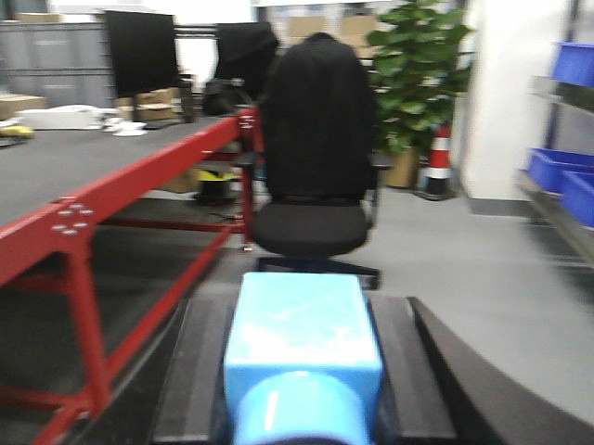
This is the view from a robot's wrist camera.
Input: What's the distance to the light blue plastic block located at (302, 338) from the camera position in m? Round it. Leave out the unit.
Output: 0.1
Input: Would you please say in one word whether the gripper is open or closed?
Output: Closed
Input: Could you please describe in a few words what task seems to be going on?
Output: Holding a light blue block
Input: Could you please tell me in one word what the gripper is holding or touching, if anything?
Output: Block
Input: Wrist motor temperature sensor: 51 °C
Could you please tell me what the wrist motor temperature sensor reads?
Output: The wrist motor temperature sensor reads 51 °C.
